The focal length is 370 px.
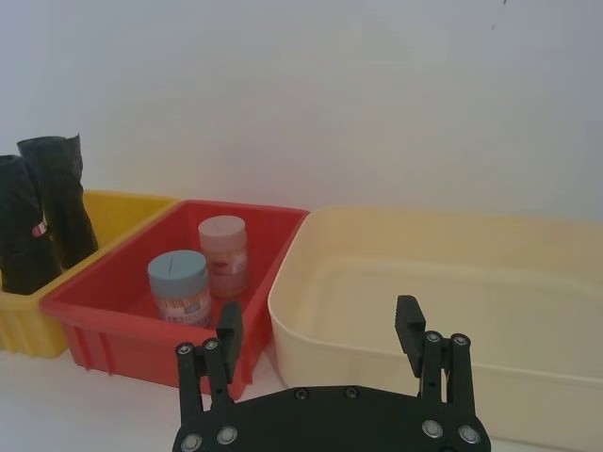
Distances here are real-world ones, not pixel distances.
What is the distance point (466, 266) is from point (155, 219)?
1.168 ft

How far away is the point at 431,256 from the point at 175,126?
1.214 ft

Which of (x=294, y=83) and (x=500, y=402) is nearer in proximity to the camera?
(x=500, y=402)

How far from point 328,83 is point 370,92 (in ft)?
0.16

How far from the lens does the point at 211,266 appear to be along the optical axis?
37.4 cm

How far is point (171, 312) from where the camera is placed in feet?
0.98

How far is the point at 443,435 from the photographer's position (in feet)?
0.32

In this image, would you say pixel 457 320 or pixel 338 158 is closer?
pixel 457 320

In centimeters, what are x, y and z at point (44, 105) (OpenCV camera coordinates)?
(-37.0, -17.5, 53.3)

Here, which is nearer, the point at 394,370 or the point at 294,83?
the point at 394,370

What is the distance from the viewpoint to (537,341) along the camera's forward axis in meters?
0.33

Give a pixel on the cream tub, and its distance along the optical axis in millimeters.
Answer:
(397, 377), 221 millimeters

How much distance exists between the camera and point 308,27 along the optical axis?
399 millimetres

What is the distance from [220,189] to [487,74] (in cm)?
35.5

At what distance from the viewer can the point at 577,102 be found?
14.25 inches

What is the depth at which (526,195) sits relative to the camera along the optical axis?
42.3 cm

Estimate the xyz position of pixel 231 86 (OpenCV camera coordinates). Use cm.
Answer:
(-8.4, -17.3, 45.5)

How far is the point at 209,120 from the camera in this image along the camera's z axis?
1.588 feet
